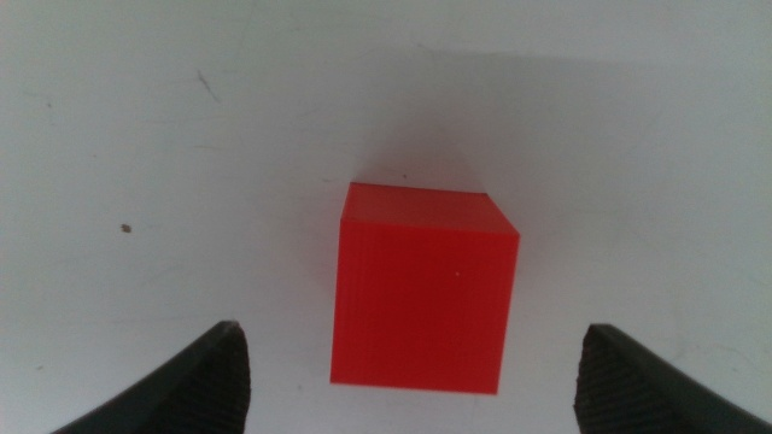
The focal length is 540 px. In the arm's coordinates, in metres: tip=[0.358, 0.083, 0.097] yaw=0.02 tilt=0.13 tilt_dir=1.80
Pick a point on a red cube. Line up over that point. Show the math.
Red cube: pixel (425, 287)
Going straight down, the gripper lands at: (413, 306)
Error right in the image ≈ 0.003 m
Error up in the image ≈ 0.006 m
Image right, in the arm's axes = (cos(yaw), sin(yaw)) = (cos(0.02), sin(0.02)) = (1.000, 0.020)
Image up, in the arm's axes = (-sin(yaw), cos(yaw)) = (-0.020, 1.000)
Move = error right × image right + error up × image up = 0.003 × (1.000, 0.020) + 0.006 × (-0.020, 1.000) = (0.003, 0.006) m
New position = tip + move = (0.358, 0.083) + (0.003, 0.006) = (0.361, 0.089) m
Length of the move = √(0.003² + 0.006²) = 0.007 m
Lined up before the move (within 0.02 m)? 0.007 < 0.02, so yes
